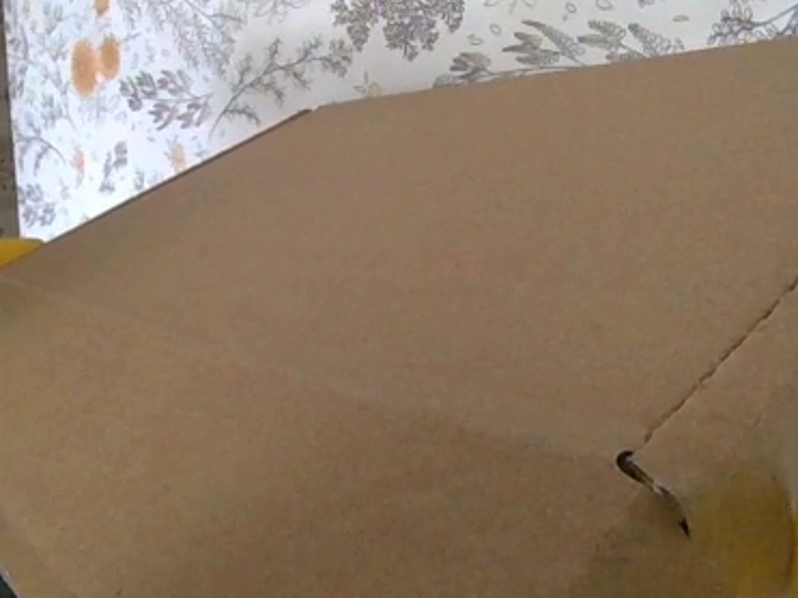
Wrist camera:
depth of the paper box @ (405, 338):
14 cm
